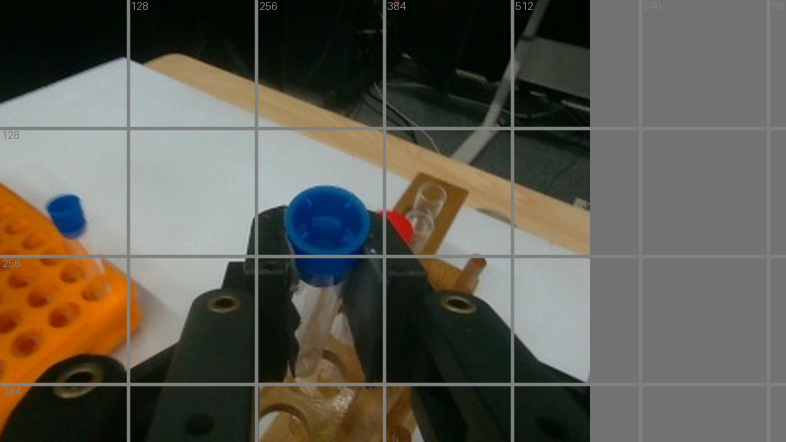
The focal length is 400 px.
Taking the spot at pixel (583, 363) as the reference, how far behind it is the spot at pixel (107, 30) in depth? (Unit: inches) 36.9 inches.
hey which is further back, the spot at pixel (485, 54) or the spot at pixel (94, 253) The spot at pixel (485, 54) is more distant.
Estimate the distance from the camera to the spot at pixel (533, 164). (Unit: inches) That's 60.4 inches.
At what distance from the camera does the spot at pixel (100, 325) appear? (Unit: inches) Approximately 8.9 inches.
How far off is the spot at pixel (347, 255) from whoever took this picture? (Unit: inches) Around 3.4 inches.
